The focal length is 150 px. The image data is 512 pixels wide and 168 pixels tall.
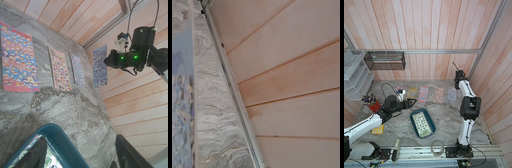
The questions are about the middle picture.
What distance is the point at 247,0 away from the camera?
0.295 meters

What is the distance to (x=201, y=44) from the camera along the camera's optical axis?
11.10 inches

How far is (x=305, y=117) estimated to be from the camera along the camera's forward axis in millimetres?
284

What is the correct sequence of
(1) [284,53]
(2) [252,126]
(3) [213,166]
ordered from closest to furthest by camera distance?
(3) [213,166]
(1) [284,53]
(2) [252,126]

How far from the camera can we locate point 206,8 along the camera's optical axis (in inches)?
12.35

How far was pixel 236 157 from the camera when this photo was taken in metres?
0.274

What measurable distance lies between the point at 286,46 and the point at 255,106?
127 millimetres

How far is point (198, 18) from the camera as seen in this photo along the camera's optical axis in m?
0.292

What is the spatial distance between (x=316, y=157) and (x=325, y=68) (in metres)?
0.133

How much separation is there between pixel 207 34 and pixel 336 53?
202mm

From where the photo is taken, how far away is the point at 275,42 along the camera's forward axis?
0.283 meters

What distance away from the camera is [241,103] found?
13.22 inches

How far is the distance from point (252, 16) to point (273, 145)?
0.235m

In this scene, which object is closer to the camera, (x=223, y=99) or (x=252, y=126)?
(x=223, y=99)

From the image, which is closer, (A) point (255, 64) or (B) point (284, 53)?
(B) point (284, 53)

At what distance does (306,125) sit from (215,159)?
0.154m

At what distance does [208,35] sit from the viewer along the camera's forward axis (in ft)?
0.976

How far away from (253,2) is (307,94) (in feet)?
0.550

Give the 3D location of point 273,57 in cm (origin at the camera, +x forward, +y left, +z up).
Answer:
(29.2, -2.5, 4.2)

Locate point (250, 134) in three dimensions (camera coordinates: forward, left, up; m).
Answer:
(0.329, 0.012, -0.098)

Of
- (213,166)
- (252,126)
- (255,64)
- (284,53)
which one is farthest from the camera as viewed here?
(252,126)

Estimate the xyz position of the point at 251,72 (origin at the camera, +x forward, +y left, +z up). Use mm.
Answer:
(326, 11, 22)

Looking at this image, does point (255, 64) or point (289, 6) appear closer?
point (289, 6)
